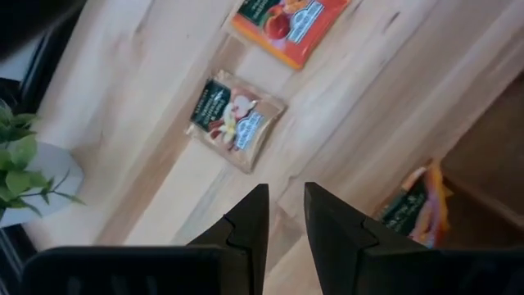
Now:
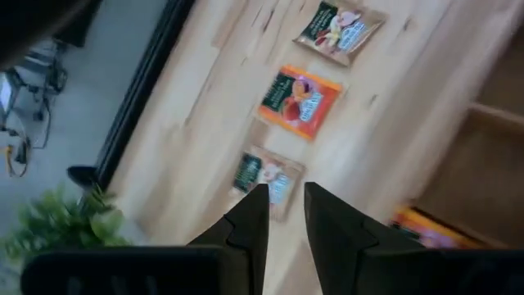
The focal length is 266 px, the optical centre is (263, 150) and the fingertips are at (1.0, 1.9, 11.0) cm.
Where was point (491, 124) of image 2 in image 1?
out of view
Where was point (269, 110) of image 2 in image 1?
[248, 22]
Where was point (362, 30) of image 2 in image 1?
out of view
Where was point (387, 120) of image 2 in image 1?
[407, 49]
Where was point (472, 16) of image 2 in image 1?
out of view
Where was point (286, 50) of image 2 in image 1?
out of view
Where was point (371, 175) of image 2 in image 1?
[371, 122]
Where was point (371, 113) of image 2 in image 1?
[386, 39]
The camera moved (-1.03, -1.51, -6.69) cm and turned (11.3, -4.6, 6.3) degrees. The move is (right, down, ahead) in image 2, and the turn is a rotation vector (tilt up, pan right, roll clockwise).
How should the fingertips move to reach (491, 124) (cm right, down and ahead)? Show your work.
In image 1: out of view, so can't triangulate
Depth by eye: about 20.2 cm
Right of the camera: about 17.6 cm
Down from the camera: about -1.9 cm
From the fingertips = (right, down, depth) - fingertips = (17.6, -1.9, 20.2) - (1.0, 1.9, 11.0) = (16.6, -3.8, 9.2) cm
Is that point where the fingertips would close? no
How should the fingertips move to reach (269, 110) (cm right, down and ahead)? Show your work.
In image 1: (248, 22)
Lens distortion: small
With the camera's turn undone = (248, 22) rotated by (-11.3, 4.6, -6.3) degrees = (260, 83)
Shift in y = 83 - 110 = -27 px
Pixels from centre = 83 - 150 = -67 px
Depth = (focal length * move down - pixels from centre * move ahead) / shift = (266 * (-1.51) - (-67) * (-6.69)) / (-27) = (-401.66 - 448.23) / (-27) = -849.89 / (-27) = 31.5 cm
Right of the camera = (x - centre x) * depth / focal length = (269 - 263) * 31.5 / 266 = 0.7 cm
Down from the camera = (y - centre y) * depth / focal length = (110 - 150) * 31.5 / 266 = -4.7 cm
From the fingertips = (right, down, depth) - fingertips = (0.7, -4.7, 31.5) - (1.0, 1.9, 11.0) = (-0.3, -6.6, 20.5) cm
Is that point where the fingertips would close? no
